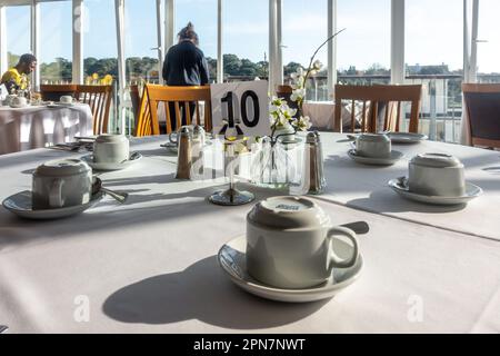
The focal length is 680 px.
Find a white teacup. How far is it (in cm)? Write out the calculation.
Pixel: (293, 244)
Edges: (247, 230), (356, 260)
Apparent size = sqrt((356 - 247)^2 + (260 - 230)^2) = 113 px
Actual size ≈ 12.1 cm
Depth = focal length * actual size / apparent size = 680 * 12.1 / 113 = 72.8 cm
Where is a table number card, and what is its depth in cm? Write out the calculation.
Pixel: (240, 109)
Edges: (212, 106), (268, 111)
Apparent size = sqrt((268 - 212)^2 + (111 - 106)^2) = 56 px
Actual size ≈ 9.4 cm
Depth = focal length * actual size / apparent size = 680 * 9.4 / 56 = 114.1 cm
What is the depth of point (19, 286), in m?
0.755
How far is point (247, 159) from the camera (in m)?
1.181
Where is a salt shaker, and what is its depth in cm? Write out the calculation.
Pixel: (315, 164)
Edges: (312, 132), (317, 194)
Apparent size = sqrt((317 - 312)^2 + (194 - 132)^2) = 62 px
Actual size ≈ 9.9 cm
Depth = focal length * actual size / apparent size = 680 * 9.9 / 62 = 108.6 cm
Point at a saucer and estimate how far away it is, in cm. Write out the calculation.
Pixel: (262, 290)
Edges: (222, 268), (356, 279)
Apparent size = sqrt((356 - 222)^2 + (279 - 268)^2) = 134 px
Actual size ≈ 14.6 cm
Depth = focal length * actual size / apparent size = 680 * 14.6 / 134 = 74.1 cm
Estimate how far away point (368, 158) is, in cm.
132.0
